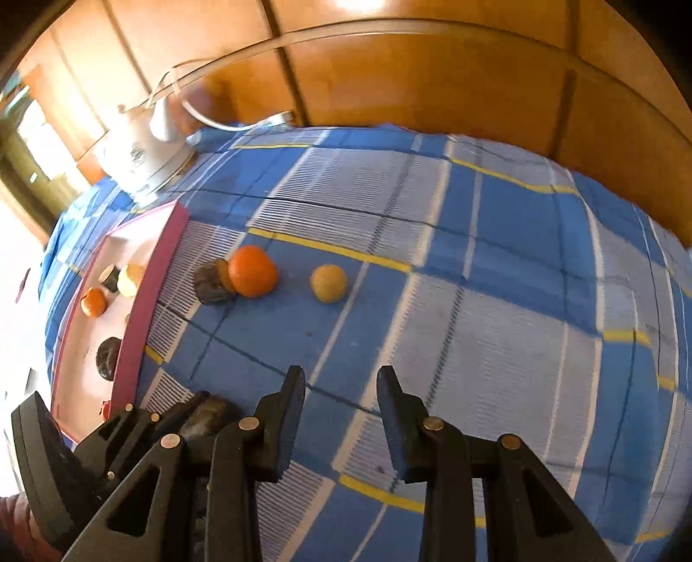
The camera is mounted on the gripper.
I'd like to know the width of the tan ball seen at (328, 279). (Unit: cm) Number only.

2.7

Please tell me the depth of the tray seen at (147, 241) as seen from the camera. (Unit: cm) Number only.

29.3

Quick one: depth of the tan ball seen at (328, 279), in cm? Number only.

19.0

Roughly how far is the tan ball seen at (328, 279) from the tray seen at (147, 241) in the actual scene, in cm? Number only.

28.8

